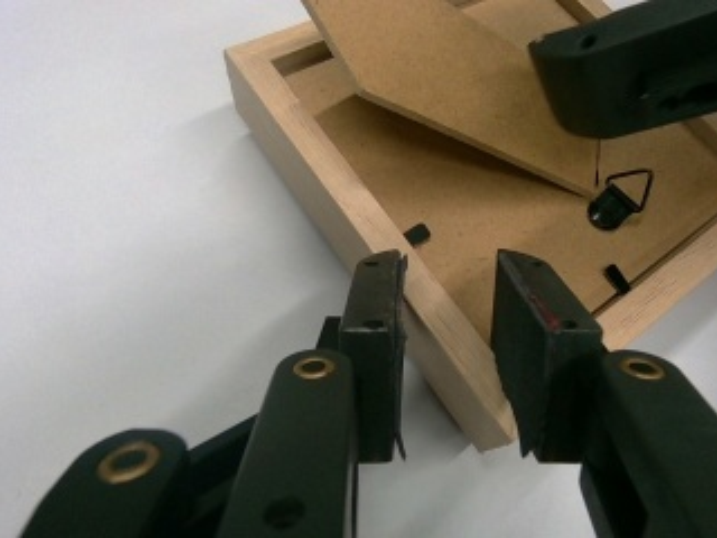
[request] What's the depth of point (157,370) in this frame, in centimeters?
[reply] 12.1 cm
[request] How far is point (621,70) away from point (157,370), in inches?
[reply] 4.6 in
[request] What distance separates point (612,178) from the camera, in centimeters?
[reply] 12.8 cm
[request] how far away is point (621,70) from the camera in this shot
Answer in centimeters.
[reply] 7.7 cm
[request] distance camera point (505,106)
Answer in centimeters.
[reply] 12.0 cm
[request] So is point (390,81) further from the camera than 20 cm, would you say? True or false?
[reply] false
